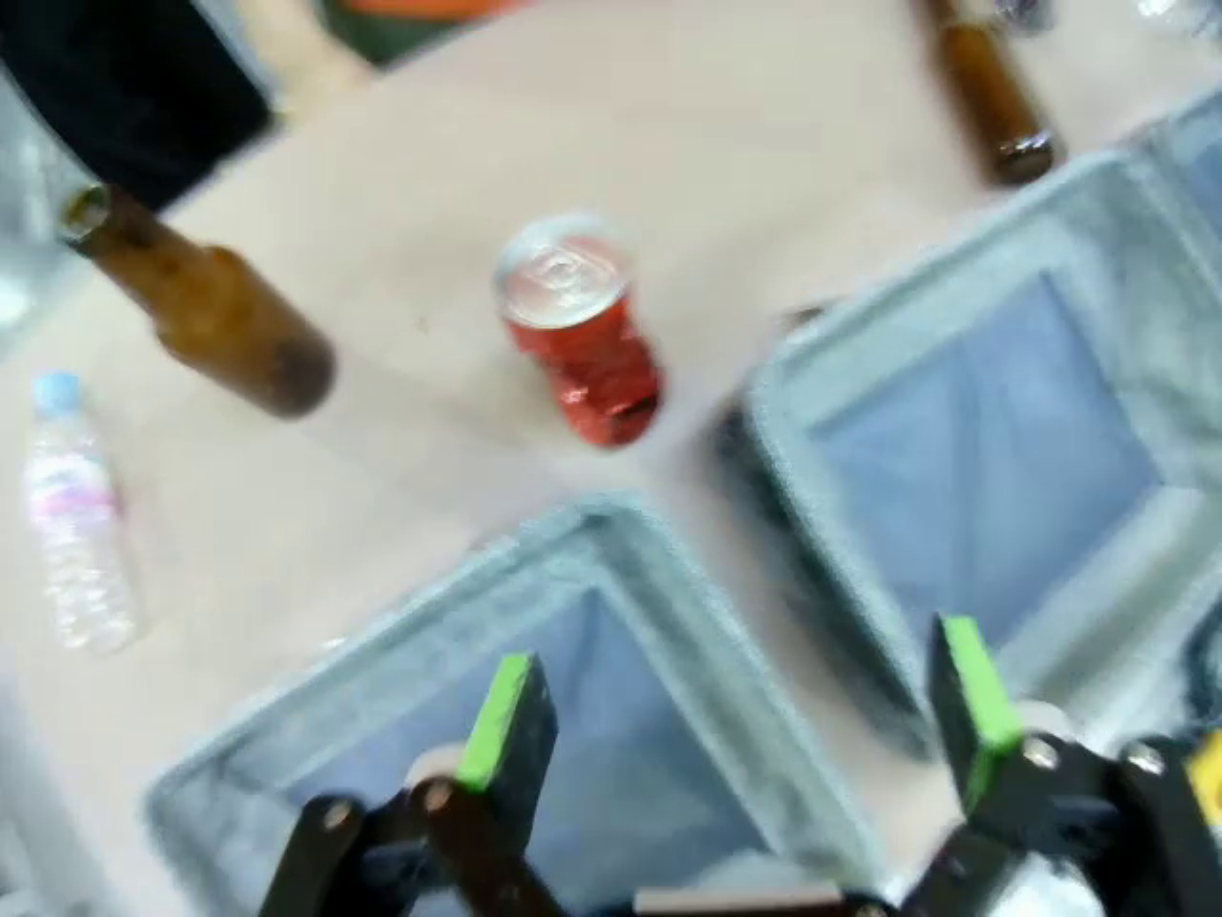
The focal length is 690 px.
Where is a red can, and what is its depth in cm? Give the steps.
Position in the image: (579, 333)
Edge pixels: (525, 353), (633, 315)
Size in pixels = √((633 - 525)² + (353 - 315)²) = 114 px
True size ≈ 4.3 cm
Depth = focal length · true size / size in pixels = 690 · 4.3 / 114 = 26.0 cm
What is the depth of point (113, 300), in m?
0.373
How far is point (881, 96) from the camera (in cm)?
39.2
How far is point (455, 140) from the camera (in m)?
0.387
